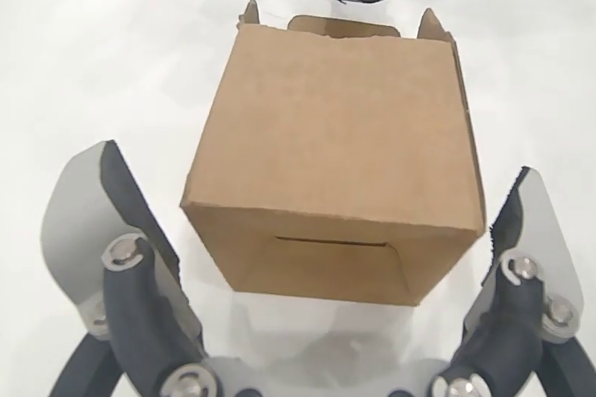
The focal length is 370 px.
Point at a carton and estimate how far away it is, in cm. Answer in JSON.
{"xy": [335, 154], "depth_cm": 10.2}
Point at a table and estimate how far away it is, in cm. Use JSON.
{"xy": [54, 49], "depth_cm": 24.7}
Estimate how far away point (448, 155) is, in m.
0.103
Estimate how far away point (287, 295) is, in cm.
15.7
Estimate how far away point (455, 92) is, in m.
0.122
